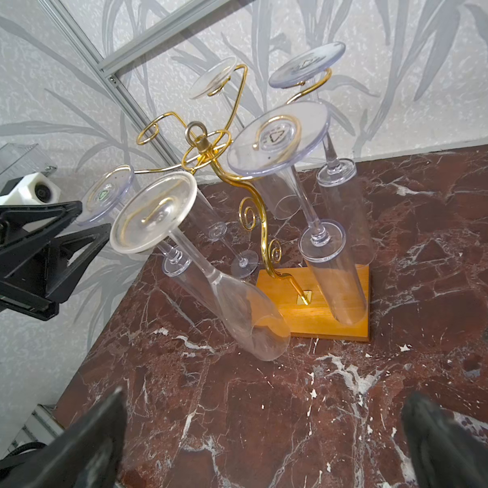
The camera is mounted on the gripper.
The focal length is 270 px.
Q1. Estimate the distance between the camera and the stem @ (201, 263).
Options: 0.153 m | 0.340 m | 0.506 m | 0.228 m
A1. 0.228 m

Q2. How far across, left or right, is the stem @ (201, 263) from the jaws?
Options: 0.046 m to the left | 0.046 m to the right
A2. 0.046 m to the left

